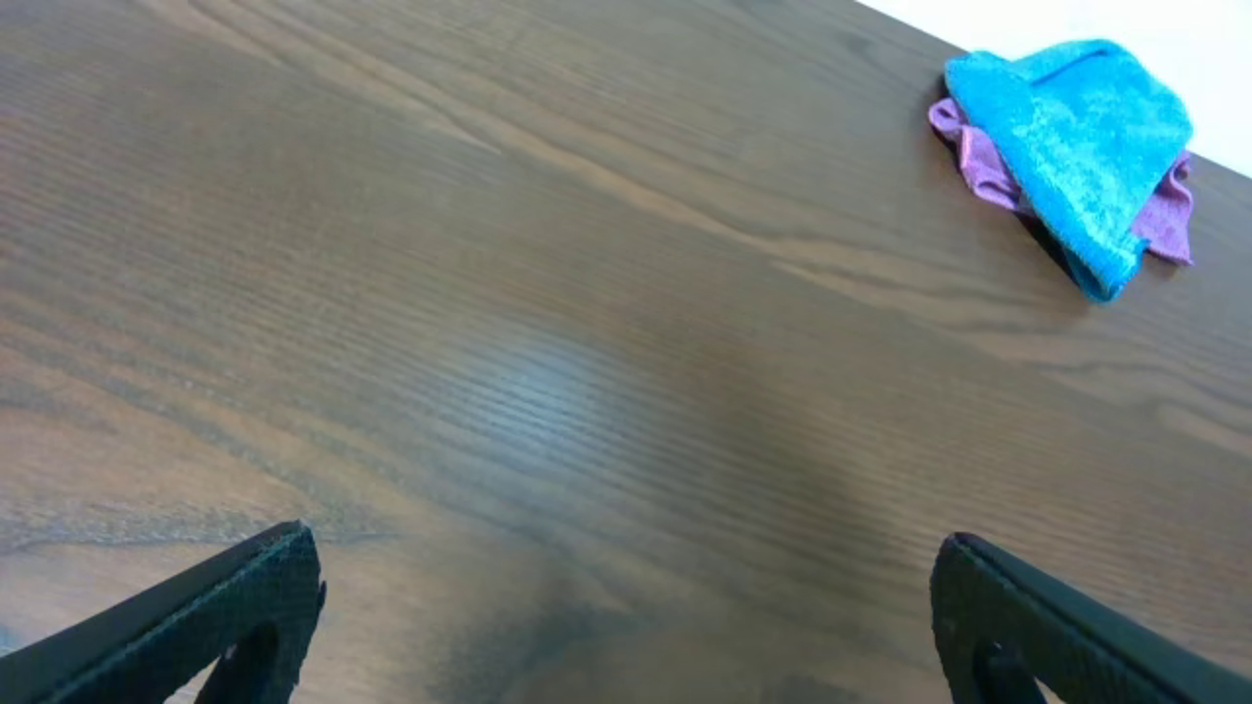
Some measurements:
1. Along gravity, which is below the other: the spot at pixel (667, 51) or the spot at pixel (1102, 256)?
The spot at pixel (667, 51).
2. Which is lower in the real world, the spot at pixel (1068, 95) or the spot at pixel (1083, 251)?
The spot at pixel (1083, 251).
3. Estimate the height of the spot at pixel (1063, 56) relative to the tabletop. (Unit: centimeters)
5.3 cm.
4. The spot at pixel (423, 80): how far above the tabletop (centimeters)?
0.0 cm.
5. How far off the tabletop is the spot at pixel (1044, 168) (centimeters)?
3.0 cm.
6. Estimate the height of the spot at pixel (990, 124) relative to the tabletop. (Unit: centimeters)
2.7 cm.
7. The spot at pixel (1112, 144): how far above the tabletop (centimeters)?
3.4 cm.
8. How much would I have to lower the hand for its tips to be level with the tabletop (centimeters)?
11.0 cm.
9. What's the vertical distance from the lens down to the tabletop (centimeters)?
20.5 cm.
